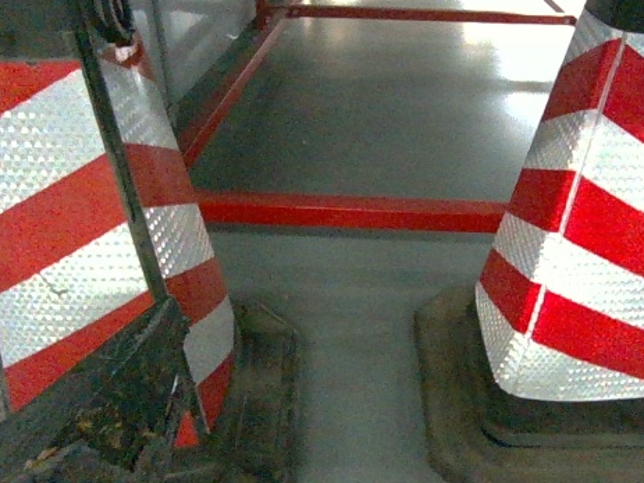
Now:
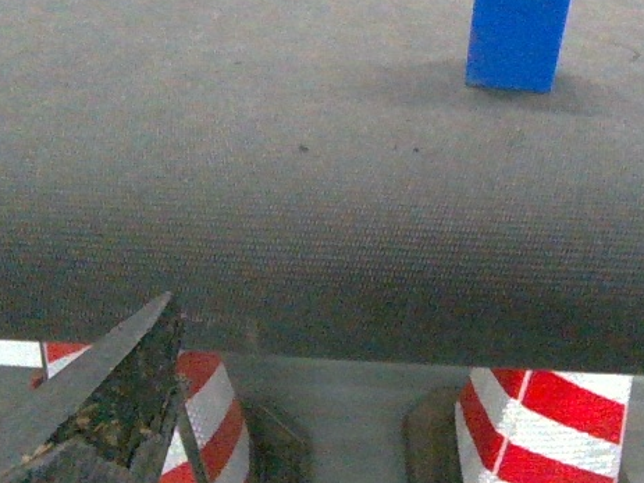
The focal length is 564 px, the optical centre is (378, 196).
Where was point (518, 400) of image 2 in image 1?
[558, 231]
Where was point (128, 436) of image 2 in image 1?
on the gripper
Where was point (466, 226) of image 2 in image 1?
out of view
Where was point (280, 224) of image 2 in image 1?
out of view
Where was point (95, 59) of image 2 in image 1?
out of view
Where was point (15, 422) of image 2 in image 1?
on the gripper
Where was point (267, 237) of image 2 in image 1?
out of view
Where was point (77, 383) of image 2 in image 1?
on the gripper
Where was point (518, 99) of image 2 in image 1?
out of view
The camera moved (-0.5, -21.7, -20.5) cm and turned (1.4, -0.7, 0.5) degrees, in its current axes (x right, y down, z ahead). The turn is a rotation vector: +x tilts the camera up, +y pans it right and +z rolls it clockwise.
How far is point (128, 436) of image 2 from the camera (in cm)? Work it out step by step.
In image 1: it moves with the camera, so can't triangulate
Depth by eye ≈ 7.9 cm
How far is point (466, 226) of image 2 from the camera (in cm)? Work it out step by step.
In image 1: out of view, so can't triangulate
Depth by eye ≈ 20.1 cm
